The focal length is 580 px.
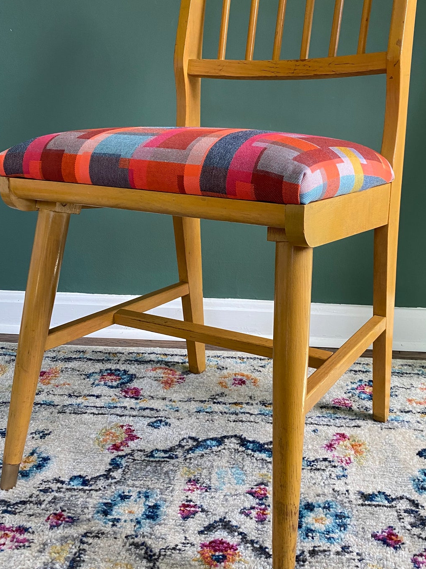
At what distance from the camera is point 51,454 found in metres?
0.92

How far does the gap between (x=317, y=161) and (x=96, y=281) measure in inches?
37.7

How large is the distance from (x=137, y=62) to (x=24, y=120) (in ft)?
1.03

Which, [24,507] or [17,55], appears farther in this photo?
[17,55]

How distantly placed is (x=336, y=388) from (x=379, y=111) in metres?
0.63

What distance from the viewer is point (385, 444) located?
3.12 ft

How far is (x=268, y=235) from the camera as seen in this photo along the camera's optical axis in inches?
23.5

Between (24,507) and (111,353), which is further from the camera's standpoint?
(111,353)

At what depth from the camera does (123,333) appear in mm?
1457

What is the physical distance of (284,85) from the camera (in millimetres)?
1278

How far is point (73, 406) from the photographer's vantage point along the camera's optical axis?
1080 millimetres

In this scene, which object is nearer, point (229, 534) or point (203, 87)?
point (229, 534)

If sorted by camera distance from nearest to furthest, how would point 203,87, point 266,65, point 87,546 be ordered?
point 87,546 < point 266,65 < point 203,87

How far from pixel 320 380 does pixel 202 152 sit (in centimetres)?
32

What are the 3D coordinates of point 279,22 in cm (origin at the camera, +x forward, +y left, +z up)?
(93, -11, 43)

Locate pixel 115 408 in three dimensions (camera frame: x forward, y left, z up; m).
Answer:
(1.07, 0.18, -0.22)

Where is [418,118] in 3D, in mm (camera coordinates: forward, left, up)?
(1271, -467, 376)

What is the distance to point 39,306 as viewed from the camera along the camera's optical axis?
2.59 ft

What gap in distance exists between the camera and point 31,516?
2.53 feet

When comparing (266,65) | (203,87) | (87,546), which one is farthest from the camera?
(203,87)

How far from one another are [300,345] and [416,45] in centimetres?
94

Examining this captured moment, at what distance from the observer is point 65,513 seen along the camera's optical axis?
2.55 feet

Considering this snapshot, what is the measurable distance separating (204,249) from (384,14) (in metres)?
0.67
